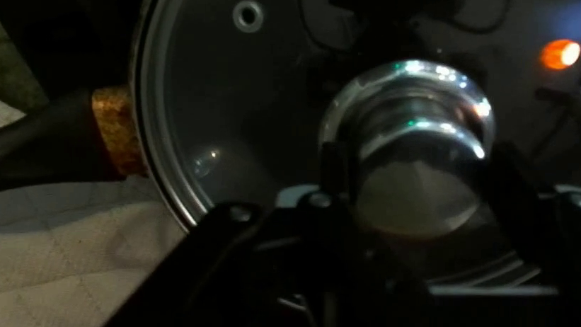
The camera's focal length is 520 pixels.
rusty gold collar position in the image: column 114, row 129
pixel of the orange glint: column 562, row 54
